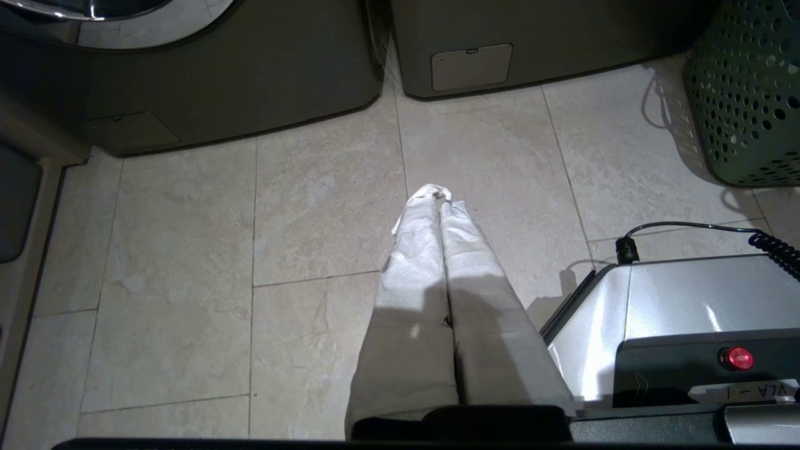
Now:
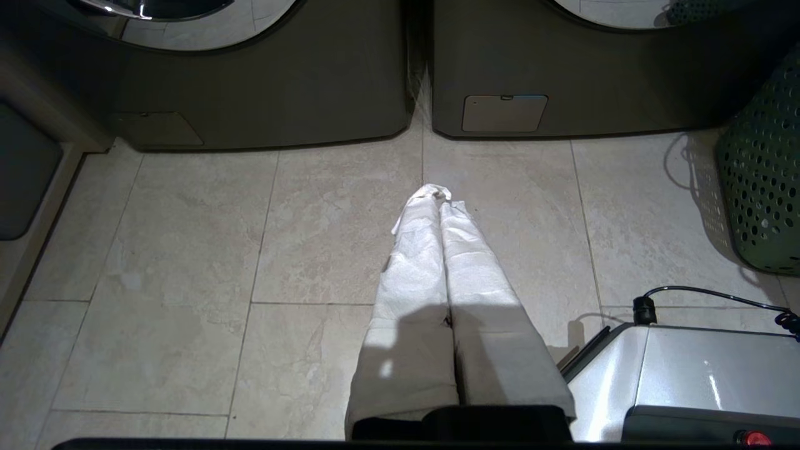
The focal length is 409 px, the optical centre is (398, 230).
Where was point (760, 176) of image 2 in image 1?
[726, 94]
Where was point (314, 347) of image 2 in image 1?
[320, 319]
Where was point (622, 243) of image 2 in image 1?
[602, 178]
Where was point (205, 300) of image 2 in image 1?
[208, 292]
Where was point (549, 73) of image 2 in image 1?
[509, 20]
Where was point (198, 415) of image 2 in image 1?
[221, 399]
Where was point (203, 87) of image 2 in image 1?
[170, 83]
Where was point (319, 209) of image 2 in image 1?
[305, 188]
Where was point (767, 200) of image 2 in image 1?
[733, 116]
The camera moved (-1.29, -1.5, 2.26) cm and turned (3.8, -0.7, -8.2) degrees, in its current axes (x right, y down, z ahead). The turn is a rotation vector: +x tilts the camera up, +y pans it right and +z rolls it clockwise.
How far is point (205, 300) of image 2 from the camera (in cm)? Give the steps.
Same point in image 1: (208, 292)
Lens distortion: small
Corrected for the turn = (208, 292) rotated by (-3.8, 0.7, 8.2) degrees = (203, 292)
Parallax in y = 292 - 300 = -8 px, too small to triangulate
Depth by eye: about 85.6 cm
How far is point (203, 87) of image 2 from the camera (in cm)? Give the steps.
Same point in image 1: (170, 83)
Lens distortion: small
Corrected for the turn = (170, 83) rotated by (-3.8, 0.7, 8.2) degrees = (202, 84)
Parallax in y = 84 - 87 = -3 px, too small to triangulate
Depth by eye: about 79.0 cm
